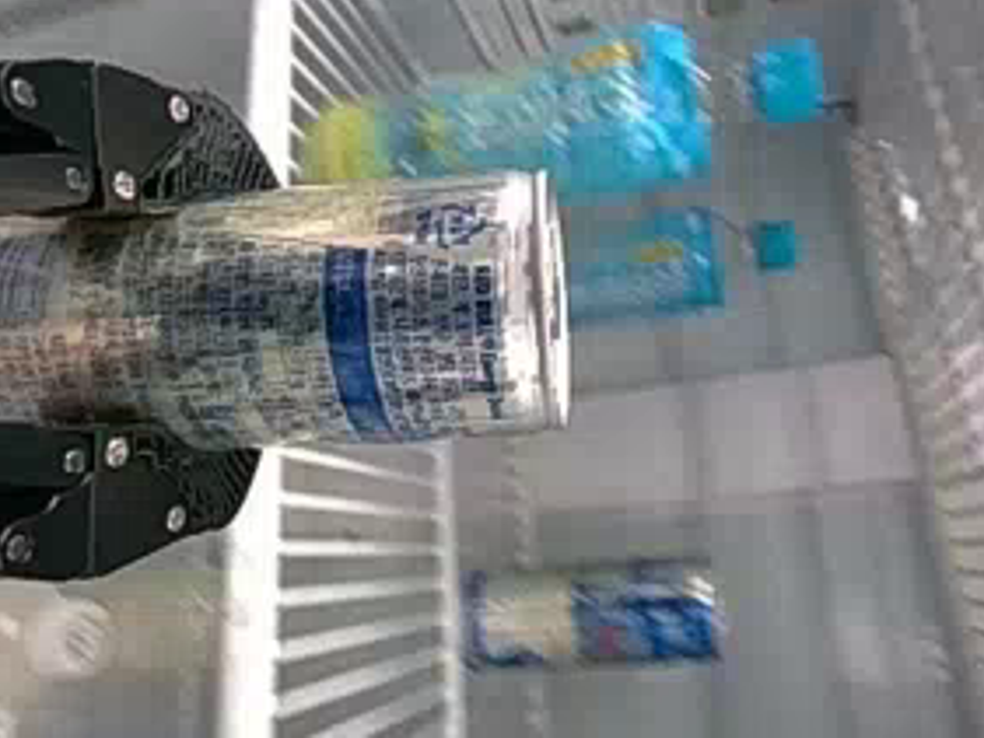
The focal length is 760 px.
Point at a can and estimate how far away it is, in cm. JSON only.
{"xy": [323, 313], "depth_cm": 14.2}
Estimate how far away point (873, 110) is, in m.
0.504
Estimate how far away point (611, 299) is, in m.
0.444
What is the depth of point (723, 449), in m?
0.533
